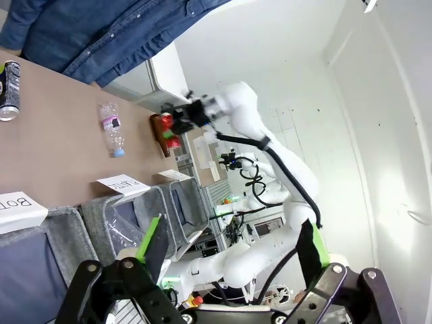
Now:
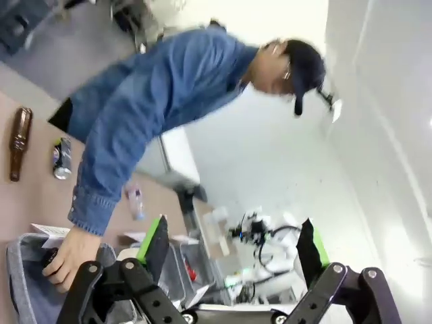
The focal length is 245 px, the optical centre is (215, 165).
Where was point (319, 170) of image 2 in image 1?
[318, 98]
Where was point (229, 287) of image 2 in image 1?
[219, 216]
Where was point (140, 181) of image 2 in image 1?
[118, 107]
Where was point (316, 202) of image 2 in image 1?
[311, 130]
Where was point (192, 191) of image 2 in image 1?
[180, 110]
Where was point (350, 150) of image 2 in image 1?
[354, 83]
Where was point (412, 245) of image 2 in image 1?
[408, 195]
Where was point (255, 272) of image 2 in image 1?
[246, 201]
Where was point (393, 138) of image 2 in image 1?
[406, 81]
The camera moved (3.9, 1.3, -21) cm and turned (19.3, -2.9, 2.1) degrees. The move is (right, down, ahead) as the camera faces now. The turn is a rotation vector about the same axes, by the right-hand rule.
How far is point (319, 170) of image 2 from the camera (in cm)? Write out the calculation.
In image 1: (318, 98)
Lens distortion: too large to triangulate
Estimated depth ≈ 335.4 cm
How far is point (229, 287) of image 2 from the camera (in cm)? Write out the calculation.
In image 1: (219, 216)
Lens distortion: too large to triangulate
Estimated depth ≈ 197.7 cm
